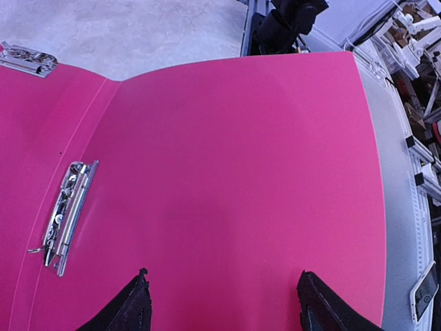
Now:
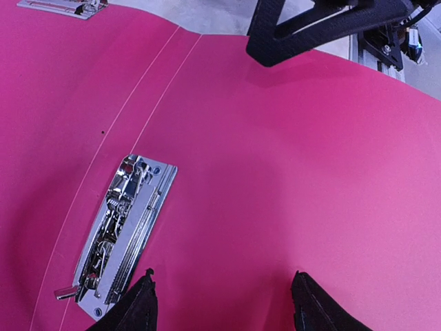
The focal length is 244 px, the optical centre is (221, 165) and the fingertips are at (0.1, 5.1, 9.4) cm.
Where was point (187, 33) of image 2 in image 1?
[112, 82]
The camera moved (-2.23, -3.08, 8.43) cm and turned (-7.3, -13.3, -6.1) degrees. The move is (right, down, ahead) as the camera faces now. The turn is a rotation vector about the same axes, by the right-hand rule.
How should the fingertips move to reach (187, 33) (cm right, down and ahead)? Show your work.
Match in image 1: (112, 82)
Lens distortion: too large to triangulate
Estimated depth ≈ 17.4 cm
Right of the camera ≈ -2.7 cm
Down from the camera ≈ -10.6 cm
From the fingertips = (right, down, depth) - fingertips = (-2.7, -10.6, 17.4) - (0.1, 5.1, 9.4) = (-2.8, -15.7, 8.0) cm
Is that point where the fingertips would close? no
